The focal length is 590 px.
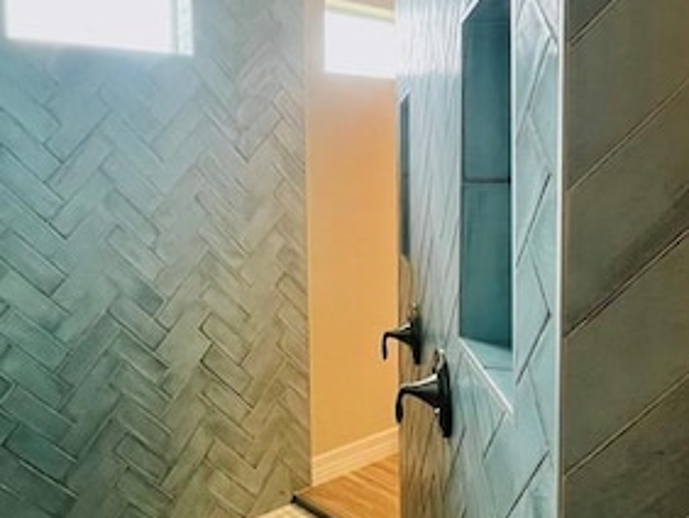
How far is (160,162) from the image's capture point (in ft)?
7.81

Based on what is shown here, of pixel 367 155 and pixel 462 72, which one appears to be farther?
pixel 367 155

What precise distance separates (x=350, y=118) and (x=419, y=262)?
1.53 metres

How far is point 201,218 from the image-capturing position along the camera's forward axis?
2.56 m

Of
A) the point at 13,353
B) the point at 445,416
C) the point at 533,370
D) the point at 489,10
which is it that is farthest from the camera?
the point at 13,353

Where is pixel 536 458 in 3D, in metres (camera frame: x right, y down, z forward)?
(0.21, 0.23, 0.77)

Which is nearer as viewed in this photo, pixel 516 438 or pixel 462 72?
pixel 516 438

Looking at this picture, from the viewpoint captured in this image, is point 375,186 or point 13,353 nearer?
point 13,353

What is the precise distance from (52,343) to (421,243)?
1414 millimetres

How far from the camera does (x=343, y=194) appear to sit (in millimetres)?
3238

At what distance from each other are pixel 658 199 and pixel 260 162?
228cm

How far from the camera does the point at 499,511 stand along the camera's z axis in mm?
957

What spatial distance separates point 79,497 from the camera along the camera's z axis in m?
2.22

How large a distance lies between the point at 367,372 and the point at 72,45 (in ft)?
7.57

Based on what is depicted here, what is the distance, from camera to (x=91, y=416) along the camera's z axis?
224 cm

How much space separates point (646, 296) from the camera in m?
0.68

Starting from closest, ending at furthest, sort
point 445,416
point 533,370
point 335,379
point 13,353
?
point 533,370 < point 445,416 < point 13,353 < point 335,379

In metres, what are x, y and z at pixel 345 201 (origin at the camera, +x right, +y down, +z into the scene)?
(-0.03, -0.33, 3.26)

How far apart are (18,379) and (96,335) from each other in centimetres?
33

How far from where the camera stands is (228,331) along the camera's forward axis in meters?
2.72

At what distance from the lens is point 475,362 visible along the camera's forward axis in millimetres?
1114

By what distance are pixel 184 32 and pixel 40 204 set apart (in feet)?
3.32

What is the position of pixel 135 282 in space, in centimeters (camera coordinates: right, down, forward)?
(-89, 9, 235)
